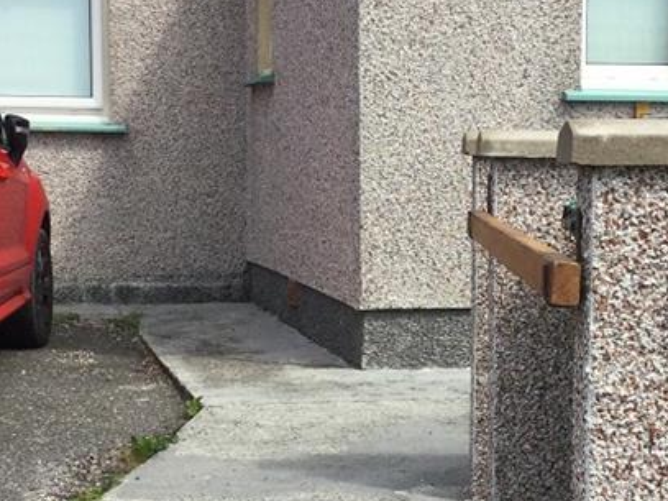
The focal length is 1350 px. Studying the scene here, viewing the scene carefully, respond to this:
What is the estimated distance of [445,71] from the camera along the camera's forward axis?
7635 millimetres

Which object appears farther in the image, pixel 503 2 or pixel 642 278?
pixel 503 2

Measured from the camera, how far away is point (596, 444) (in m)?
2.18

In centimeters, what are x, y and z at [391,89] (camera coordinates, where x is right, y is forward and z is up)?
(32, 756, 91)

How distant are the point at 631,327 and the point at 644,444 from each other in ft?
0.62

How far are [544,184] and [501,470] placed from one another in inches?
32.3

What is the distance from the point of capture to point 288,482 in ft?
17.1

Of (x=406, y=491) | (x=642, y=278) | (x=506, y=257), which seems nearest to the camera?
(x=642, y=278)

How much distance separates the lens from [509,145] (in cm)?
381

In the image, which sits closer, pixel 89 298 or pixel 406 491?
pixel 406 491

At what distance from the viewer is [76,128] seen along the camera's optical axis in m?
10.1

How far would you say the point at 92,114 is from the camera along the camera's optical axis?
10.4m

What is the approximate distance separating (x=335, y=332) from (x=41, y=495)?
322 centimetres

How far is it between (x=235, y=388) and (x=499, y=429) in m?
3.32

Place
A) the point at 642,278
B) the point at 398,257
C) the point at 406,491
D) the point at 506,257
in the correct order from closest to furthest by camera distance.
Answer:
1. the point at 642,278
2. the point at 506,257
3. the point at 406,491
4. the point at 398,257

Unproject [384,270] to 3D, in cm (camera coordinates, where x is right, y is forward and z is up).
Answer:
(29, 758, -11)

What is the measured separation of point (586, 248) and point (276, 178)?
23.9ft

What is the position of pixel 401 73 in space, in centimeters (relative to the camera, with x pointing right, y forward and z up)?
(38, 756, 100)

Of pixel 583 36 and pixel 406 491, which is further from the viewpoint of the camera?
pixel 583 36

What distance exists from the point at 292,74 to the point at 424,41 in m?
1.51

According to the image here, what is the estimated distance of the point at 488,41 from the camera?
7666 mm

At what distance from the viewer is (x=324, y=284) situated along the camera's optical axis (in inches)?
328

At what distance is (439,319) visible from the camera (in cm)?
771
